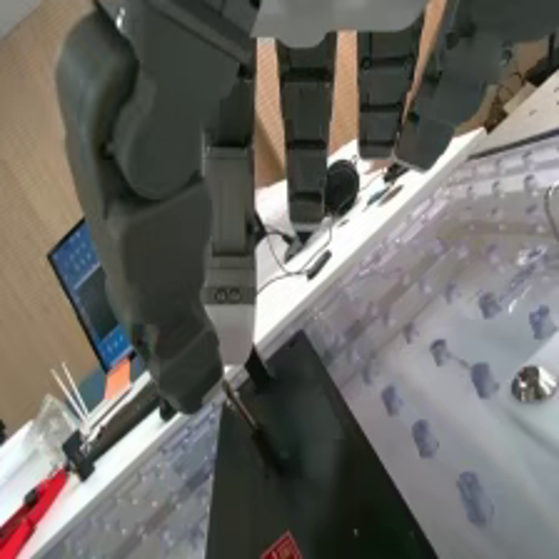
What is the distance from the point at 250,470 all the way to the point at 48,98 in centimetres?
318.1

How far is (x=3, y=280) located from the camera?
2558 millimetres

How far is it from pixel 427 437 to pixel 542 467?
3.3 cm

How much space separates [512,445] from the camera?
0.288ft

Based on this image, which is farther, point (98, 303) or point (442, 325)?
point (98, 303)

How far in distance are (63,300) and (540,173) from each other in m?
2.977

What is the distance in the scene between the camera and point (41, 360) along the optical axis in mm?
2545

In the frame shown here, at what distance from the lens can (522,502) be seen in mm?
77

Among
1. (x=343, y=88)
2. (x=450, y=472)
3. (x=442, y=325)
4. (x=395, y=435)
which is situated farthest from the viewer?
(x=343, y=88)

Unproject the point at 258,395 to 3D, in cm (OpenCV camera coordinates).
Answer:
(-1.5, 5.3, 20.4)

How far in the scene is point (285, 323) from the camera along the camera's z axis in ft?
1.892

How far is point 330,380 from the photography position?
15.9 cm

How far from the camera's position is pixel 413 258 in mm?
220

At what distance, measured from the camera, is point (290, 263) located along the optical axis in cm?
87.0

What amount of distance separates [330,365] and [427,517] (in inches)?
4.06

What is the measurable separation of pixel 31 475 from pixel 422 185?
1.248m

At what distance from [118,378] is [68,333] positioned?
2.019 meters

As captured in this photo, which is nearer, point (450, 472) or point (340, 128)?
point (450, 472)

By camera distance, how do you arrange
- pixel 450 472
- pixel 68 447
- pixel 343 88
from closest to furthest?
pixel 450 472
pixel 68 447
pixel 343 88

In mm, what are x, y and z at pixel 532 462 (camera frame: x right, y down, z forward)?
(60, 34, 82)

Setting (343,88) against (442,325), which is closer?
(442,325)

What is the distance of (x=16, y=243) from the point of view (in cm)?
257.5

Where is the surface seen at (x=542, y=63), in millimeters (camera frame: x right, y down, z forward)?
(1474, -919, 1929)
